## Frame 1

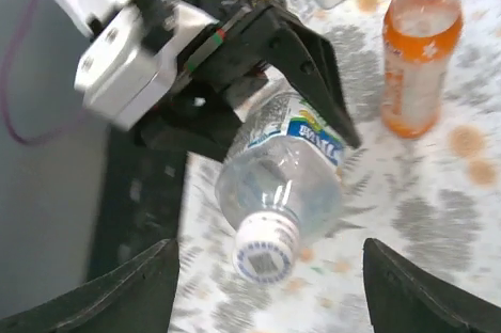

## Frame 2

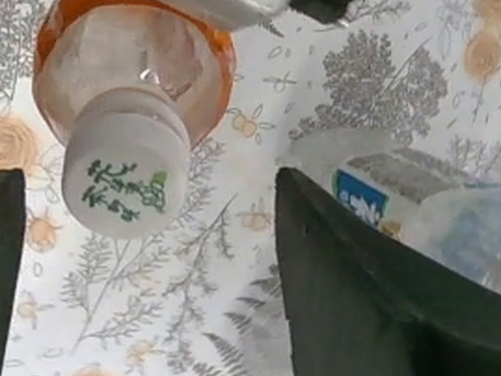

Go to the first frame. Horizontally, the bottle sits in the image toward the right.
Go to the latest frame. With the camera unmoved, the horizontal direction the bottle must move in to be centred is right.
